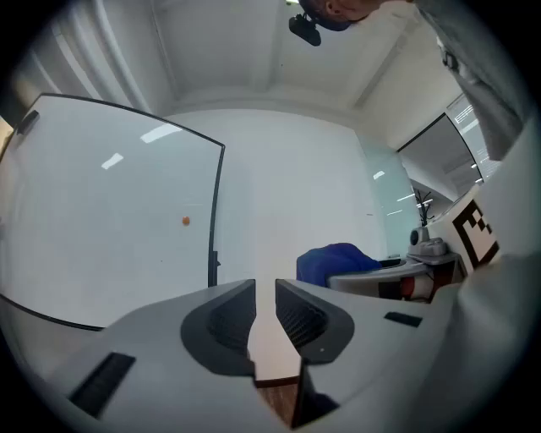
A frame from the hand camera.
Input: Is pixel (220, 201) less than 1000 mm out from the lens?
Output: Yes.
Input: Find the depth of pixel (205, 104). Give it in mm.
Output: 1168 mm.
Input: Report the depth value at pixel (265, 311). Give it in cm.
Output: 70.7 cm.
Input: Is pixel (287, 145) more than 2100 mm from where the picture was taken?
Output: No.
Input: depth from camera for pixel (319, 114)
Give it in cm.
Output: 129.2 cm.
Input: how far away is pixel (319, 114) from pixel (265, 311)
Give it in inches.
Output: 82.3 in.
